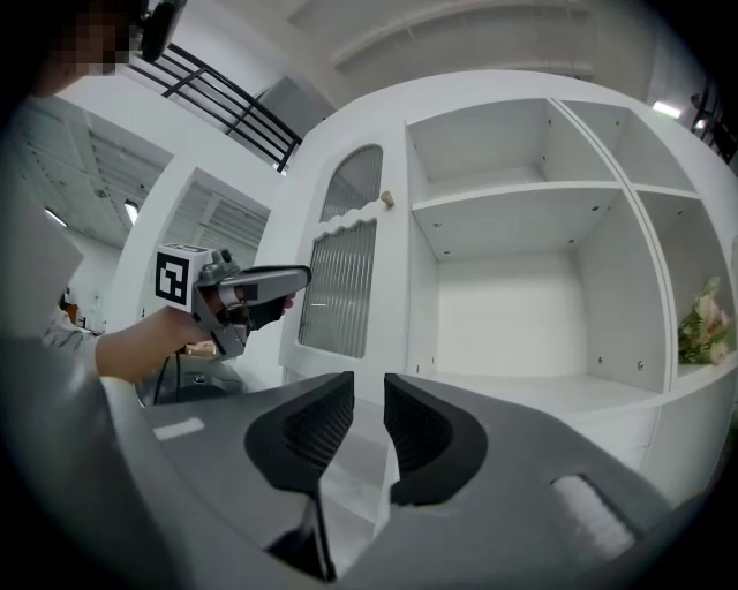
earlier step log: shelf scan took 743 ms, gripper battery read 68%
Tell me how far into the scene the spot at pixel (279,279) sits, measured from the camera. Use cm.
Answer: 18.5
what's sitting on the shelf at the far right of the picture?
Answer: a bunch of flowers
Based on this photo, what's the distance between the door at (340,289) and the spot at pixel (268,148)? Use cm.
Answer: 224.7
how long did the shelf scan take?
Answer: 743 ms
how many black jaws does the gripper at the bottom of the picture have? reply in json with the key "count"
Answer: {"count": 2}
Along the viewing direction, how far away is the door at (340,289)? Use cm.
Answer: 31.5
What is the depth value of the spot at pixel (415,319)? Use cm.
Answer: 26.1
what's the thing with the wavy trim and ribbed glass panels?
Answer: a cabinet door
